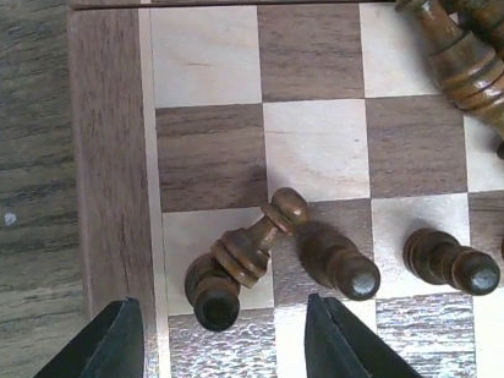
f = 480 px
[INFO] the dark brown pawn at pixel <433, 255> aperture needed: 12 mm.
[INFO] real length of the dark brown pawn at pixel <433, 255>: 27 mm.
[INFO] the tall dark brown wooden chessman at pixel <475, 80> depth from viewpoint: 127 mm.
